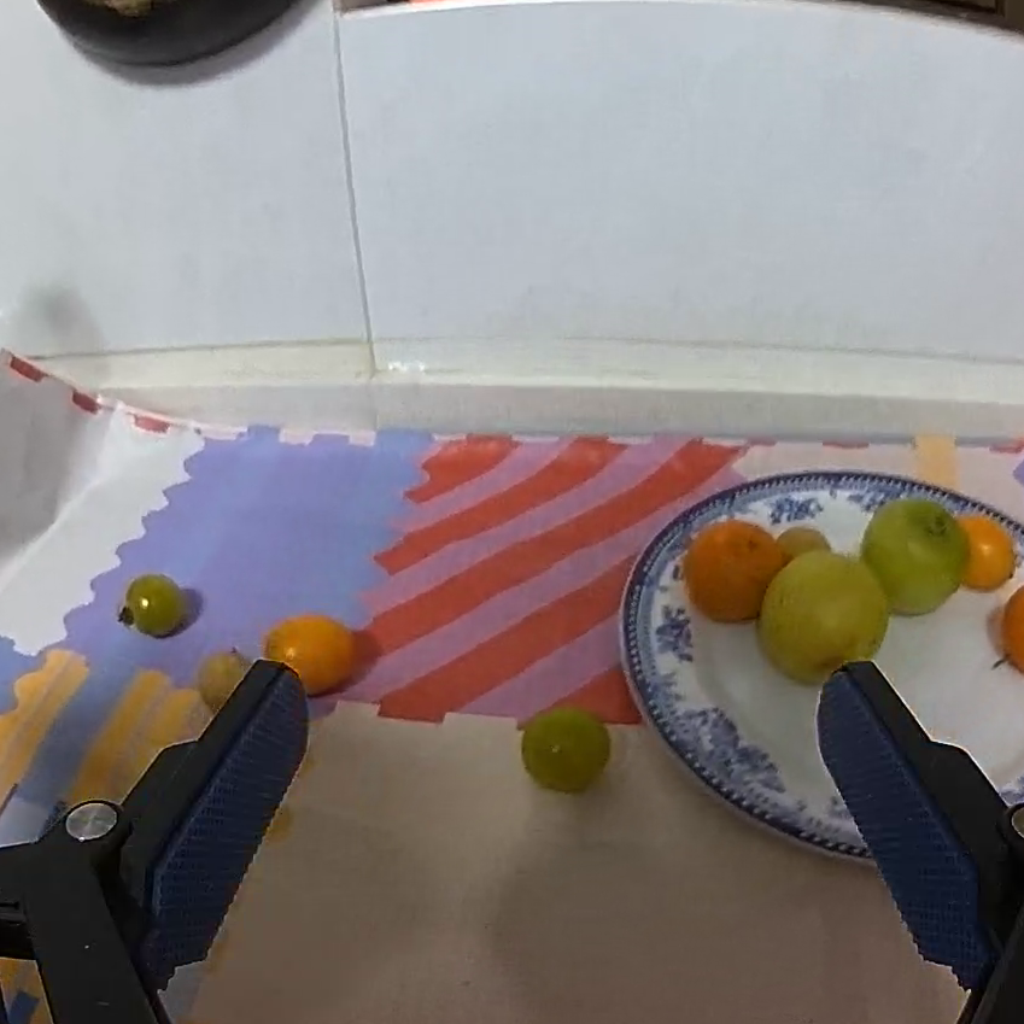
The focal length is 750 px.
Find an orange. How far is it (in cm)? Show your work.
Pixel: (736, 556)
Edge pixels: (704, 614), (753, 524)
Size in pixels = √((753 − 704)² + (614 − 524)²) = 102 px
True size ≈ 4.1 cm
Depth = focal length × true size / size in pixels = 750 × 4.1 / 102 = 30.1 cm
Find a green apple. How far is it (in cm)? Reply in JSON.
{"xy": [911, 545], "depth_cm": 27.5}
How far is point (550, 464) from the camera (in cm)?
40.1
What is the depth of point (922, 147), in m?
0.32
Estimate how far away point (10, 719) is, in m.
0.24
